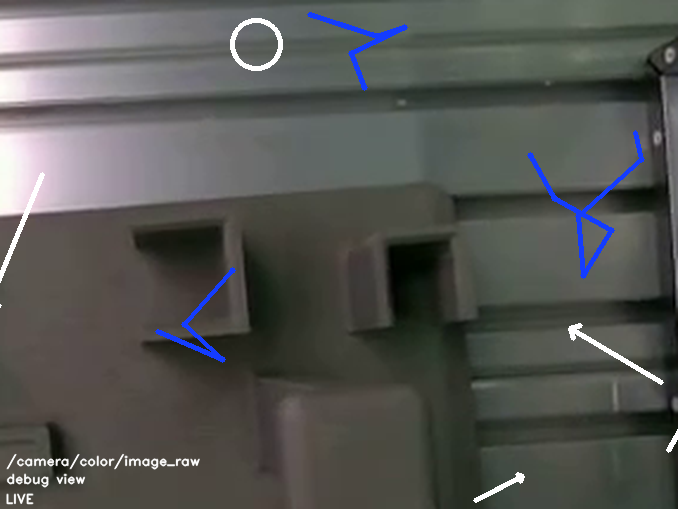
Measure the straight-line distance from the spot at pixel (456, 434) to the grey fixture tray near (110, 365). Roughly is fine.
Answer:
0.12 m
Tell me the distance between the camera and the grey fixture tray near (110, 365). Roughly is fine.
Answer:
0.31 m
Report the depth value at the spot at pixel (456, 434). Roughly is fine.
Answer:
0.33 m
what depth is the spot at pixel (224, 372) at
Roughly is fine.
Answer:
0.32 m
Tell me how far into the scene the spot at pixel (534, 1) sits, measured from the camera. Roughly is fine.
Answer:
0.36 m
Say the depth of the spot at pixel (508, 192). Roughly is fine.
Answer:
0.35 m
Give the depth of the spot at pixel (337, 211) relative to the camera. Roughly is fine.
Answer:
0.33 m
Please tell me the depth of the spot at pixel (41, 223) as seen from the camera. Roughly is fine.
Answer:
0.31 m
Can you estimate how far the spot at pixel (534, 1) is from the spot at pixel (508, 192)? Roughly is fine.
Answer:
0.07 m
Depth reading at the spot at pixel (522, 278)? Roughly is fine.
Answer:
0.35 m
